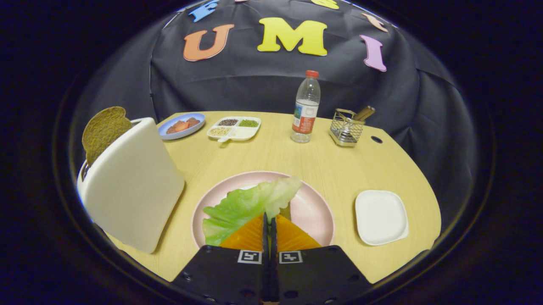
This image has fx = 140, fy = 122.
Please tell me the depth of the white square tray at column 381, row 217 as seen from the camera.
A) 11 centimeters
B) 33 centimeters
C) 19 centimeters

C

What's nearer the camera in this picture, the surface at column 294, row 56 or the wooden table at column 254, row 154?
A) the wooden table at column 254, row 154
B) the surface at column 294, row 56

A

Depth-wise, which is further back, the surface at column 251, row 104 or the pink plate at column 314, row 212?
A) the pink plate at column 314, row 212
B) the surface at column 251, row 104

B

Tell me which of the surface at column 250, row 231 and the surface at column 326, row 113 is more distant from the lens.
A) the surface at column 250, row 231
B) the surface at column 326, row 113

B

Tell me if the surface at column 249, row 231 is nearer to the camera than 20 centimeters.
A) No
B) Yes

B

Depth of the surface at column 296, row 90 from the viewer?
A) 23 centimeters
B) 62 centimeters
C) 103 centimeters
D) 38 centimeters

B

